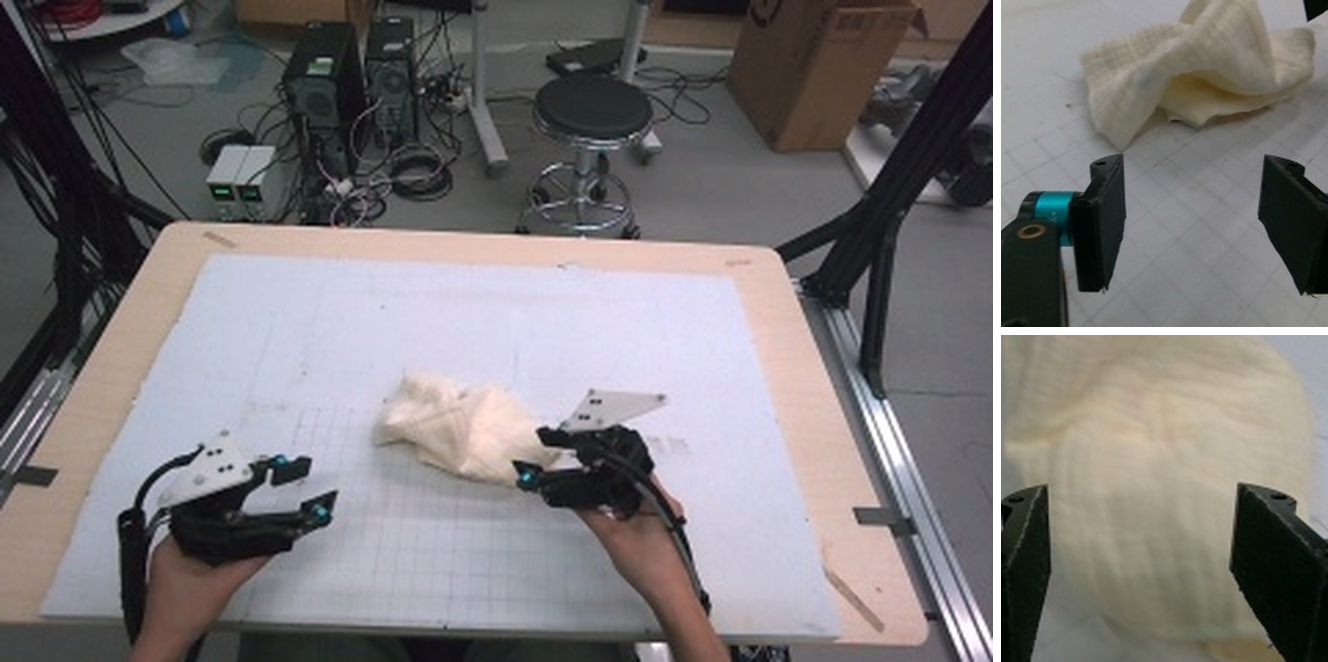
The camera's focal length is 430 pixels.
the surface at (1010, 635)–the surface at (1234, 652) distance: 10.5 cm
the surface at (1198, 589) distance from the surface at (1231, 617): 1.5 cm
the surface at (1234, 652) distance from lens: 15.2 cm
the surface at (1025, 526) camera range: 7.7 cm
the surface at (1089, 510) depth value: 15.5 cm
